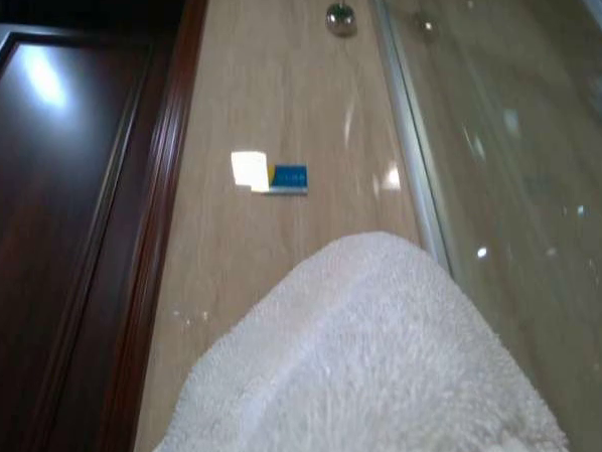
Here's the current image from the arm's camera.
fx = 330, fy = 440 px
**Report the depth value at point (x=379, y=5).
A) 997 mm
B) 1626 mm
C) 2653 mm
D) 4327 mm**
A

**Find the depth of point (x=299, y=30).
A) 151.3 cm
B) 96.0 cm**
B

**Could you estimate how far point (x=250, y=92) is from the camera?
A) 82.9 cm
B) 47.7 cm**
A

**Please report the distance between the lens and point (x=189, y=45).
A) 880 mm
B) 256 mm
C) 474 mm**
A

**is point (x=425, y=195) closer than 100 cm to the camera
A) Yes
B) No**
A

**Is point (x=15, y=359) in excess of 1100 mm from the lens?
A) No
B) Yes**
A

